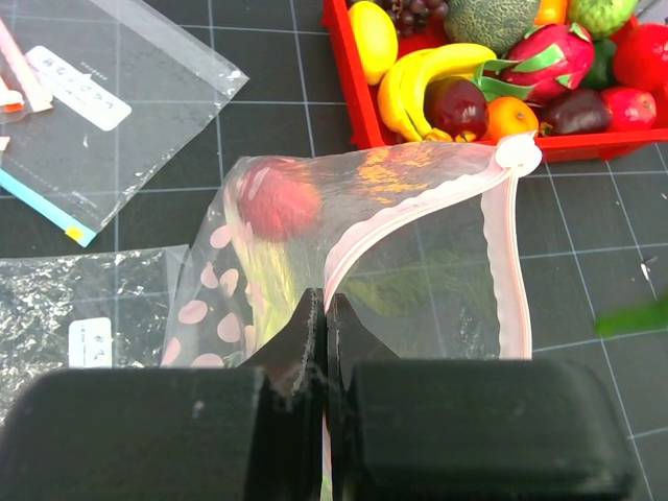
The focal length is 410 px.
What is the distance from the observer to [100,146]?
417mm

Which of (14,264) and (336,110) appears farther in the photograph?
(336,110)

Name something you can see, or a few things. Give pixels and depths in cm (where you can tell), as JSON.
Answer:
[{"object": "tray", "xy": [350, 94]}, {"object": "apple", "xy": [280, 198]}, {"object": "banana", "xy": [428, 79], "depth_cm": 45.8}, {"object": "lemon", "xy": [374, 38], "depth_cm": 45.6}, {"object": "bag", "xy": [418, 262], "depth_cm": 21.5}, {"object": "zipper", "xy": [418, 204], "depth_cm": 14.3}]

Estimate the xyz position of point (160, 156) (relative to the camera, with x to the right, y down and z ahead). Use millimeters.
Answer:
(-183, -101, 428)

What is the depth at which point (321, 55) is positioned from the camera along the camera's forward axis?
515 mm

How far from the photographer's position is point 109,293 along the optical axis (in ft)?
1.24

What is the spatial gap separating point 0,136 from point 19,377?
0.23 meters

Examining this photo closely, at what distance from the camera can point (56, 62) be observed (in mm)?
433

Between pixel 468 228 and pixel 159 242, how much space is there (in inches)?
12.54

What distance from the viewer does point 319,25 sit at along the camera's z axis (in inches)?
20.84

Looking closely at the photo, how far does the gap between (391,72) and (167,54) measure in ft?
0.84

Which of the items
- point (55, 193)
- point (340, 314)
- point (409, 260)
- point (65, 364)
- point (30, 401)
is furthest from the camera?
point (55, 193)

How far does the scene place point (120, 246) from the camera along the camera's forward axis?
0.39m

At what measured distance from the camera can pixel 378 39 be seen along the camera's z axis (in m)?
0.46

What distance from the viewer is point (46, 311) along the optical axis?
1.182 ft

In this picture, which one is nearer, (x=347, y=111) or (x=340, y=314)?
(x=340, y=314)

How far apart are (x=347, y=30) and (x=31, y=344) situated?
0.43 meters

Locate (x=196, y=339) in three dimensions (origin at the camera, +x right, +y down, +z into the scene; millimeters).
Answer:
(-129, 81, 380)
